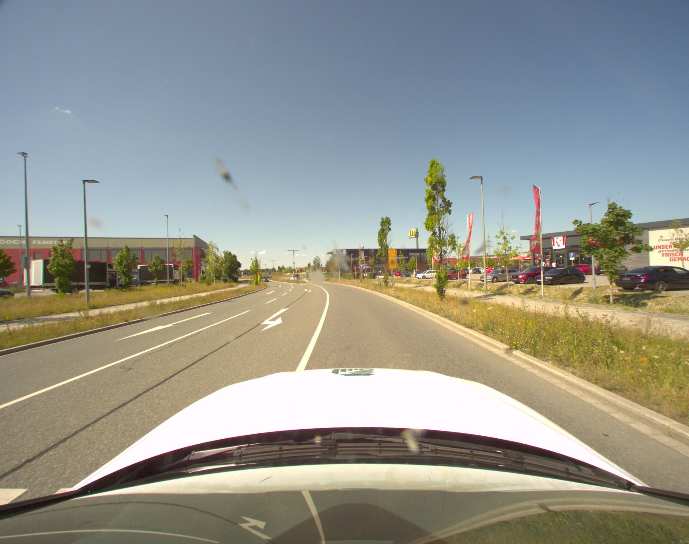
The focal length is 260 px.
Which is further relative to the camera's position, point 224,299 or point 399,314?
point 224,299

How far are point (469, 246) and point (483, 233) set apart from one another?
696cm

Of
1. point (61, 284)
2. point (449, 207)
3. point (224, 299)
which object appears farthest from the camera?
point (61, 284)

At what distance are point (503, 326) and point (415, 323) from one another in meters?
2.42

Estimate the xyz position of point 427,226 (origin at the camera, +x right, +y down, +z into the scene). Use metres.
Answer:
(3.61, -2.00, 11.93)

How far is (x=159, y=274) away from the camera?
3565cm

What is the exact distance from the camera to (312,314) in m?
9.79

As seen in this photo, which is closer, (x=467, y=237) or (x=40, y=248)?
(x=467, y=237)

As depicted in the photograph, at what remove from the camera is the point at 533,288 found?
2166 centimetres

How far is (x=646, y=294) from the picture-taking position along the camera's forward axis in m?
14.2

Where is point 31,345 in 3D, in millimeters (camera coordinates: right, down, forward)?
(-8101, 1902, 6574)

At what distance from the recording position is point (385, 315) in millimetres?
9308

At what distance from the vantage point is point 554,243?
41.5m

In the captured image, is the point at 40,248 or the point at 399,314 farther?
the point at 40,248

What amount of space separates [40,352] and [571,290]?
86.3 feet

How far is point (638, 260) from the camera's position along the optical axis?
3268 cm

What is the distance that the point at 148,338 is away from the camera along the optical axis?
6.90 metres

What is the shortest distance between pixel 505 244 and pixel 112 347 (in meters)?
22.8

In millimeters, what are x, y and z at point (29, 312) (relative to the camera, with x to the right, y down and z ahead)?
(-14858, 1916, 11996)

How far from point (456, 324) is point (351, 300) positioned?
8.29 meters

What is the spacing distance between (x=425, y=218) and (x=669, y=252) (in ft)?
127

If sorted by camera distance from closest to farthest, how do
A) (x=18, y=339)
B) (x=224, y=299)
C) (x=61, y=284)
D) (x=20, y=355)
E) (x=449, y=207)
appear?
(x=20, y=355)
(x=18, y=339)
(x=449, y=207)
(x=224, y=299)
(x=61, y=284)

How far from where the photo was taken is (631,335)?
170 inches
